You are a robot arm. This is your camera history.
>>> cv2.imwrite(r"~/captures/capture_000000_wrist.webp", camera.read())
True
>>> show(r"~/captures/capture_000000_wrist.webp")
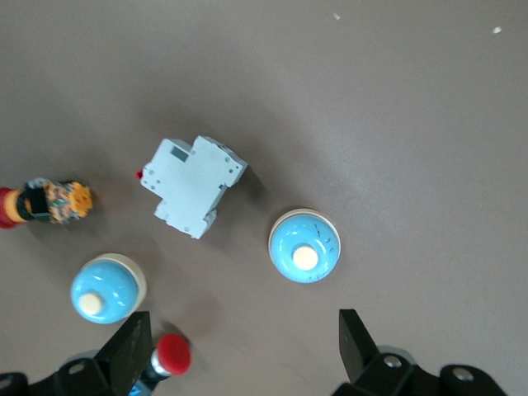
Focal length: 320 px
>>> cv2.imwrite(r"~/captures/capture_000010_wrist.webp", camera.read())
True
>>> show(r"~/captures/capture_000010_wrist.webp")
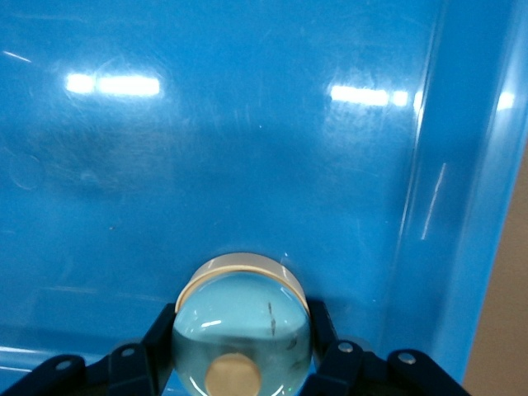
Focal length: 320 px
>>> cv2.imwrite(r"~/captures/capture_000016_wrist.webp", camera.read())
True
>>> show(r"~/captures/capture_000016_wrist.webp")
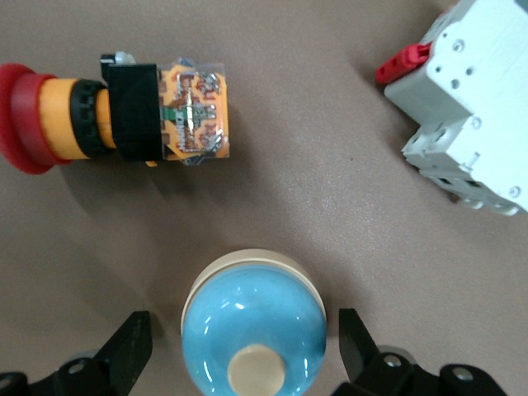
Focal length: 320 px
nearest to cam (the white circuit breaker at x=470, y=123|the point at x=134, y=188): The white circuit breaker at x=470, y=123.
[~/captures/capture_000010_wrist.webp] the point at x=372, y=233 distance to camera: 142 millimeters.
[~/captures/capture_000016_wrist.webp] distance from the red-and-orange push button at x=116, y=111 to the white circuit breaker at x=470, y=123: 121 millimeters.
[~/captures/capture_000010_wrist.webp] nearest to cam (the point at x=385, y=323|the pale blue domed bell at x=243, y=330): The pale blue domed bell at x=243, y=330.
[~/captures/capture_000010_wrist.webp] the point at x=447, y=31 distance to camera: 121 millimeters.
